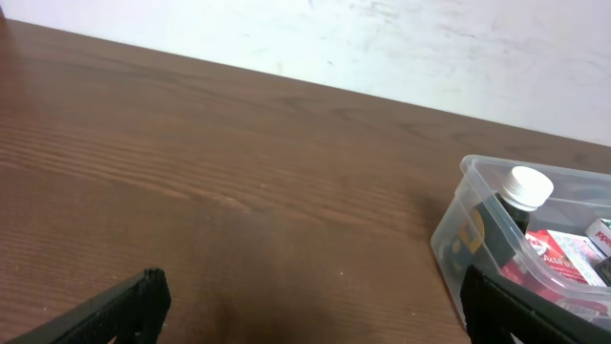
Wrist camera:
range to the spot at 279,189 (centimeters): 33.8
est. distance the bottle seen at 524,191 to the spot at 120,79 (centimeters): 52.2
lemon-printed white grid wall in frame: No
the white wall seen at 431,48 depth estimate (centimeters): 53.4
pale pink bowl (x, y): No pale pink bowl visible
